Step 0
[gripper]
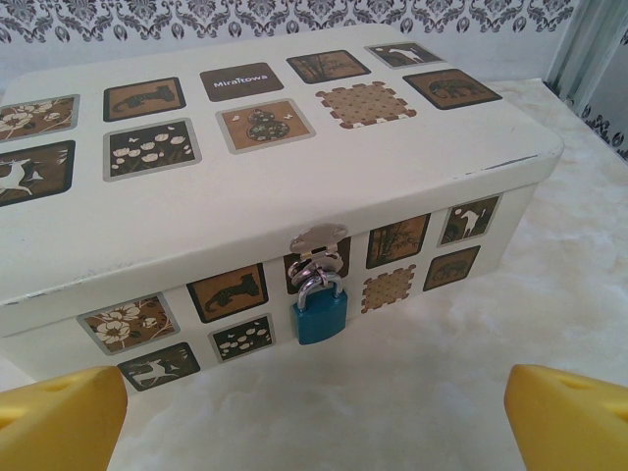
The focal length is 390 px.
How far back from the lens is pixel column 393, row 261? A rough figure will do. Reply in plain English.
Around 18 cm.
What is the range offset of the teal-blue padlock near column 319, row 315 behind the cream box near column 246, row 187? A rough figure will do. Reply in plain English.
It's 3 cm deeper.
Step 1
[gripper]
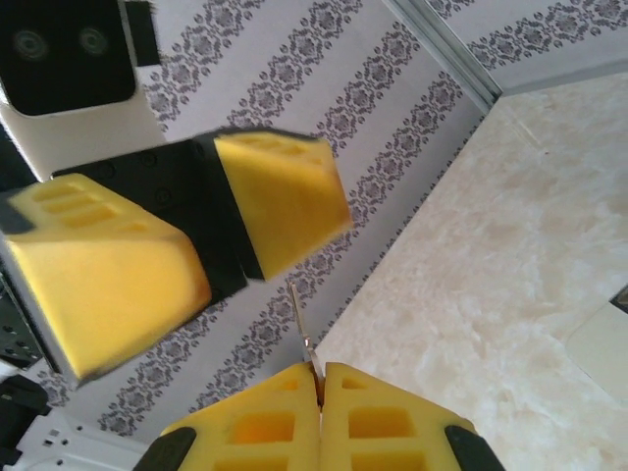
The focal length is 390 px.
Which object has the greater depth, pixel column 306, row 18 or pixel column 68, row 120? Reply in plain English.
pixel column 306, row 18
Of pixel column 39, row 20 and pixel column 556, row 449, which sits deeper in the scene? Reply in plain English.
My answer is pixel column 556, row 449.
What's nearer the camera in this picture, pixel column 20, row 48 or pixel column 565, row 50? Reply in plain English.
Closer: pixel column 20, row 48
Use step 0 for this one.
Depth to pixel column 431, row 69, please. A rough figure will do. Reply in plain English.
22 cm from the camera.
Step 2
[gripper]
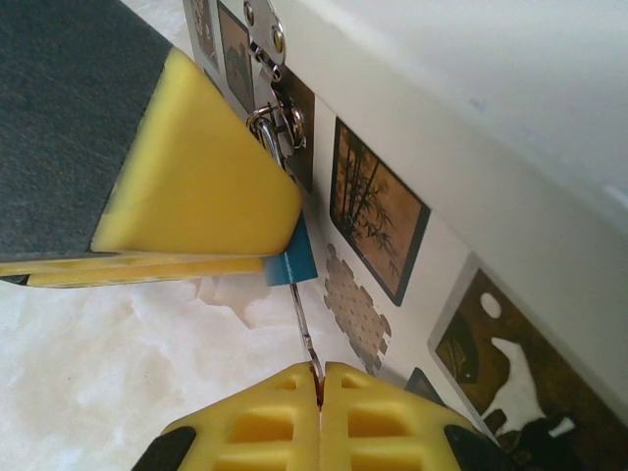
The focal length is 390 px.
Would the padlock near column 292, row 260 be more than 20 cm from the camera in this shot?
nope
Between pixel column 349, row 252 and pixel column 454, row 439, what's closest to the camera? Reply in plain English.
Pixel column 454, row 439 sits closer.
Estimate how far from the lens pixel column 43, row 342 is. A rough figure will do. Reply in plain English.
That's 19 cm.
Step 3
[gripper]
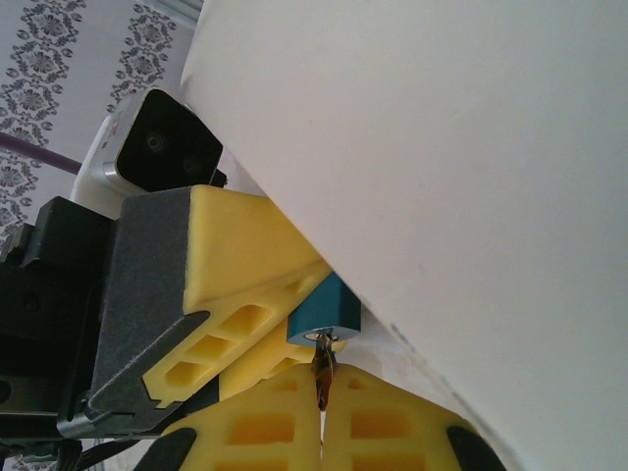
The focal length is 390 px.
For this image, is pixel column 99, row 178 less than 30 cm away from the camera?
yep
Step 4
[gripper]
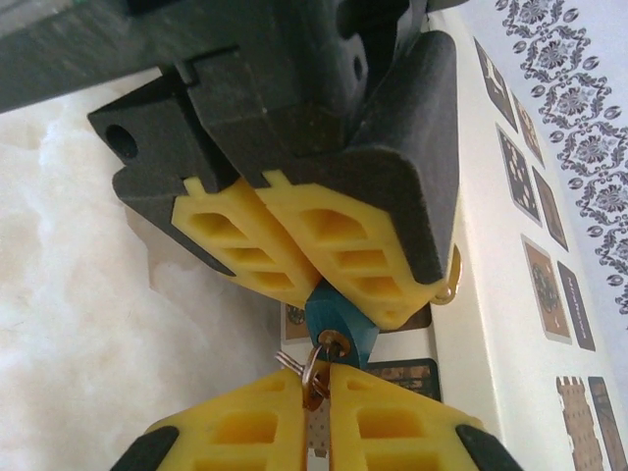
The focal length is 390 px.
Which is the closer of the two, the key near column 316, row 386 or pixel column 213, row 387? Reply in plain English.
The closer one is the key near column 316, row 386.
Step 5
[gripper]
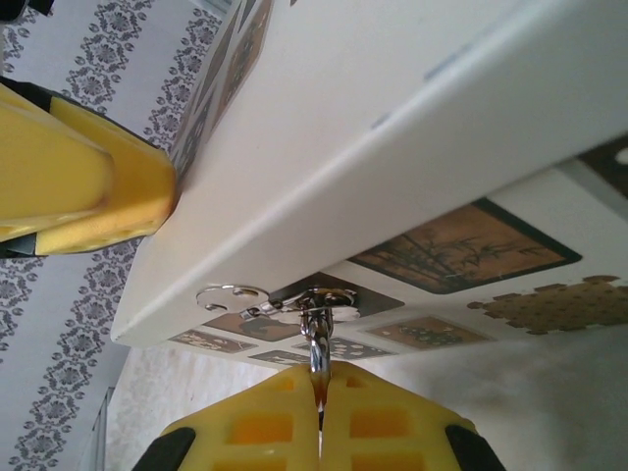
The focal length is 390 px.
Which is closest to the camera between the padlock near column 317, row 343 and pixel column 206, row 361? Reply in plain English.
The padlock near column 317, row 343 is nearer the lens.
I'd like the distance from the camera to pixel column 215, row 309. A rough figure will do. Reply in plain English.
Roughly 10 cm.
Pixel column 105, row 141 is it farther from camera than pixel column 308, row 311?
yep
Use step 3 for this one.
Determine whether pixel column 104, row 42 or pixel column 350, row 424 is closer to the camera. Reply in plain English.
Looks like pixel column 350, row 424.
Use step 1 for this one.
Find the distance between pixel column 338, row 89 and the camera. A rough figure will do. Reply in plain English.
I'd say 72 cm.
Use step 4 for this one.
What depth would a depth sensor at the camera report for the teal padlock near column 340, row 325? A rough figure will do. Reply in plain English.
9 cm or so.
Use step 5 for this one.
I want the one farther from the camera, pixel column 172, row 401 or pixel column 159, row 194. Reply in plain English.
The farther one is pixel column 172, row 401.
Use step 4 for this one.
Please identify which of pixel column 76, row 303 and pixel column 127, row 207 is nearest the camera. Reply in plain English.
Pixel column 76, row 303, by the look of it.
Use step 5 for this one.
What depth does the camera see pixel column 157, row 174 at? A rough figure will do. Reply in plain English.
Maybe 12 cm.
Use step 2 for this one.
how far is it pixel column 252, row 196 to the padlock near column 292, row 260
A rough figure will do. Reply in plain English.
That's roughly 2 cm.
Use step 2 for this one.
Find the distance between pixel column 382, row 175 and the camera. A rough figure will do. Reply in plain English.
Looks like 6 cm.
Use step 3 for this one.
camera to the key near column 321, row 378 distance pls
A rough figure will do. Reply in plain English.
Approximately 8 cm.
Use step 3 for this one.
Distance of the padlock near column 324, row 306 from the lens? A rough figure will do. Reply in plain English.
That's 10 cm.
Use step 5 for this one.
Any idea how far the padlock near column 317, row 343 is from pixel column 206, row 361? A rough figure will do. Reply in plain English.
They're about 24 cm apart.
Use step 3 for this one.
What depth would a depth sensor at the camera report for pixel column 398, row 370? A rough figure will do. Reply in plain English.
Looks like 14 cm.
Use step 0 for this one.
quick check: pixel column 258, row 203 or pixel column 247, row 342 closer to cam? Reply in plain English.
Pixel column 258, row 203 is closer.
